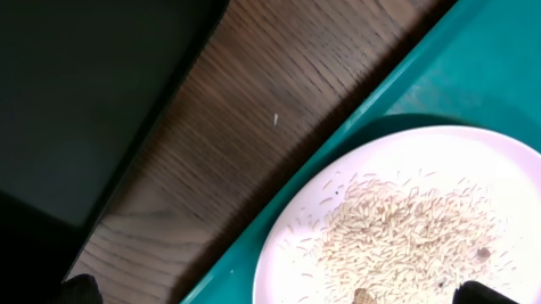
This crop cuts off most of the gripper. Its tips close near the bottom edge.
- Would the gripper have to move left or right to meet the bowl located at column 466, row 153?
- right
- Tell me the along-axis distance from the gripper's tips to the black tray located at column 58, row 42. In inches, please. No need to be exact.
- around 4 in
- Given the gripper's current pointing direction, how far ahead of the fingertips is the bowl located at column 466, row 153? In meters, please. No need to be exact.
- around 0.10 m
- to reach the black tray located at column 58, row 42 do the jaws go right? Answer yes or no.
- no
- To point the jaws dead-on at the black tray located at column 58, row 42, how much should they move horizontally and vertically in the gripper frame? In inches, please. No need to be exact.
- left by 4 in, up by 2 in
